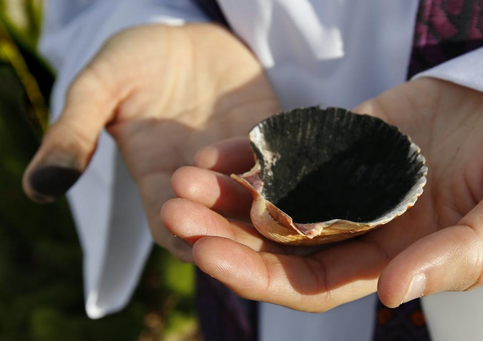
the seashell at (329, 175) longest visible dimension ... 7.8 cm
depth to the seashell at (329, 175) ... 29.2 cm
